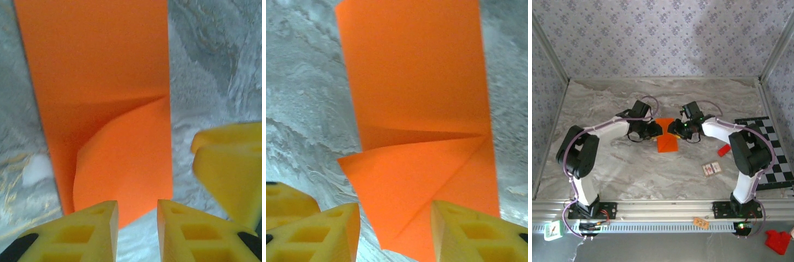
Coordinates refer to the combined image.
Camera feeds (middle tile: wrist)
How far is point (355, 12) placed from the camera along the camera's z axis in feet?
0.475

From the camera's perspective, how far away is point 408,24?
122 millimetres

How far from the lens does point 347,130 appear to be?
18.0cm

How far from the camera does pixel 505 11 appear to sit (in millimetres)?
92

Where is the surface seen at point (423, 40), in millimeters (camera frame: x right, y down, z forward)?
(15, -50, 118)

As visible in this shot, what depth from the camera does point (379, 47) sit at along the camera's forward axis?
13.9cm

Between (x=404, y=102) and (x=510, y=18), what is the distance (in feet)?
0.228

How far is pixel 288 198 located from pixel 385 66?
0.101 meters

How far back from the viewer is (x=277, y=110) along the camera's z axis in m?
0.261

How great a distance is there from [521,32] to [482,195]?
82 mm

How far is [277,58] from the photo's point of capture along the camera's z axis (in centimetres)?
23.1

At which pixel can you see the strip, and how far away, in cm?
(419, 109), 13.0 cm

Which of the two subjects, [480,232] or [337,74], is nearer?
[480,232]

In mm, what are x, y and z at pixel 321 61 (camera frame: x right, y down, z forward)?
(-65, -60, 181)

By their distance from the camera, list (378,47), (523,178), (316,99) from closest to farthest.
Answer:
(523,178) → (378,47) → (316,99)

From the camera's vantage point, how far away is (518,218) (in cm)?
10.8

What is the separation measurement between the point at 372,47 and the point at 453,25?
0.189 feet

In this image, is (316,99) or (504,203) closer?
(504,203)
